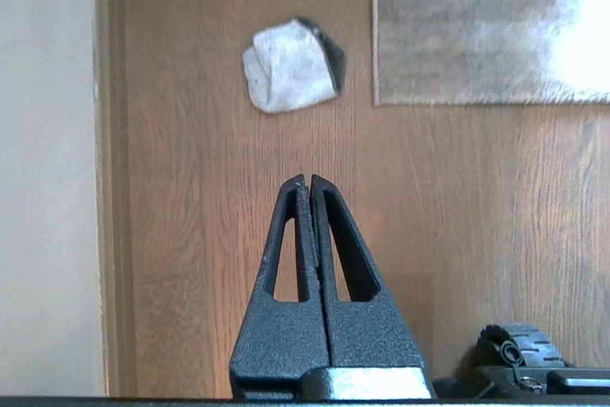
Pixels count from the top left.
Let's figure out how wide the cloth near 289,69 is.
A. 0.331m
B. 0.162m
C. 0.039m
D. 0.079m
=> B.
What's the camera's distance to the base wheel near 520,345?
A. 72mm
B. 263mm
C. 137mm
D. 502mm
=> D.
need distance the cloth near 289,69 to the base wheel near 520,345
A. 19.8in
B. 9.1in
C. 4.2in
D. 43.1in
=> A.
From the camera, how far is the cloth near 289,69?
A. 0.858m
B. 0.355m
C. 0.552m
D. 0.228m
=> C.
